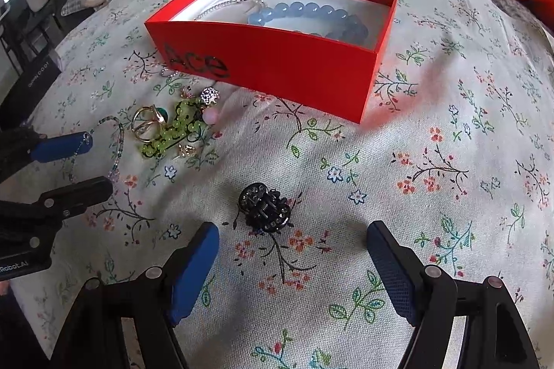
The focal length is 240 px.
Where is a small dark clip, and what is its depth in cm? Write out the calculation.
Pixel: (265, 210)
Edges: (253, 183), (276, 231)
Size in the image = sqrt((276 - 253)**2 + (231 - 183)**2) = 53 px
Real size ~ 2.5 cm
Depth = focal length * real size / size in the image = 240 * 2.5 / 53 = 11.3 cm
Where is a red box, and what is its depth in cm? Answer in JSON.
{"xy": [327, 75], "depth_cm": 12.1}
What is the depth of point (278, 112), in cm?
14.7
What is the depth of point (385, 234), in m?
0.097
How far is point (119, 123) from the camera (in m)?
0.160
